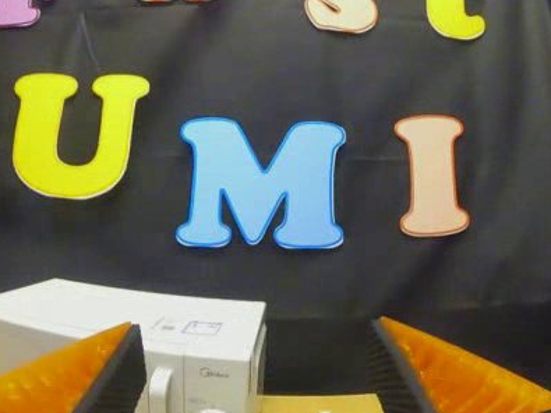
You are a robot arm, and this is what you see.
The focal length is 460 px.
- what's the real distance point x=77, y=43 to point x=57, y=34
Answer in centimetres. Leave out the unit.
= 7.3
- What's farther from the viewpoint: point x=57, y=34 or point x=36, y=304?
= point x=57, y=34
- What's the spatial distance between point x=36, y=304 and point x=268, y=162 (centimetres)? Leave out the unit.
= 55.4
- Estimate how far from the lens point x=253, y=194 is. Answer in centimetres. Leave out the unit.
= 91.7
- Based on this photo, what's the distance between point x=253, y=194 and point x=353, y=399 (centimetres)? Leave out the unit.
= 51.0
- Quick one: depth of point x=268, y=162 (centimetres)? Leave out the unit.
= 92.5
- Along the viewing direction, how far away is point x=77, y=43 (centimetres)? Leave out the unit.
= 93.2
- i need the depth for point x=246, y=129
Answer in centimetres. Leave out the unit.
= 92.8
